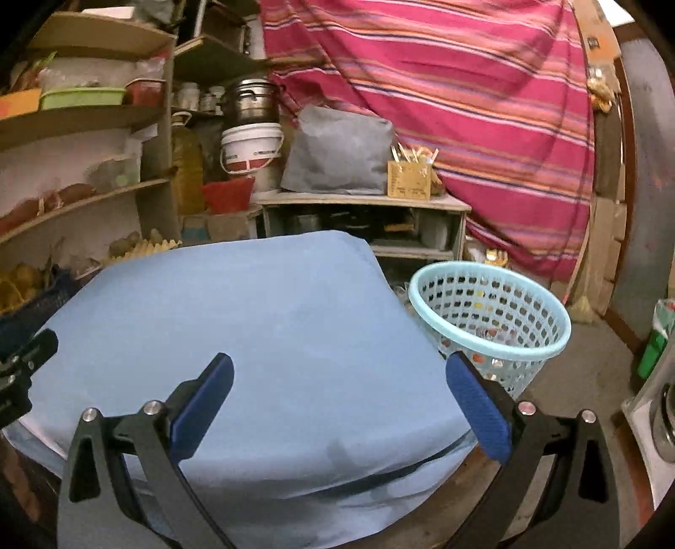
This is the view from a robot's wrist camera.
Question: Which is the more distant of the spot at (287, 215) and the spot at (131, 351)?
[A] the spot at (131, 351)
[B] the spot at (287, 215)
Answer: B

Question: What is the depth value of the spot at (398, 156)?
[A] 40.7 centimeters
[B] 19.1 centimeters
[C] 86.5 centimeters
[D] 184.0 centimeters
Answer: C

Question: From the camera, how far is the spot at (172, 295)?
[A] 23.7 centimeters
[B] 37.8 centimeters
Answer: B

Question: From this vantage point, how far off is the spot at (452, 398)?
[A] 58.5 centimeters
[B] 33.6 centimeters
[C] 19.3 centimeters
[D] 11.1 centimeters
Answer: C

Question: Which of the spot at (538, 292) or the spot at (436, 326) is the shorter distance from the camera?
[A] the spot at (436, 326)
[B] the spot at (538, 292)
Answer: A

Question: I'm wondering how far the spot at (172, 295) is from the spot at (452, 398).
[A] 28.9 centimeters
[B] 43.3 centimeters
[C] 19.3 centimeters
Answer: B

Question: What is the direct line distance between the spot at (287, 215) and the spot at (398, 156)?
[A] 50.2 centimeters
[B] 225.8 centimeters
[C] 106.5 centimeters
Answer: A

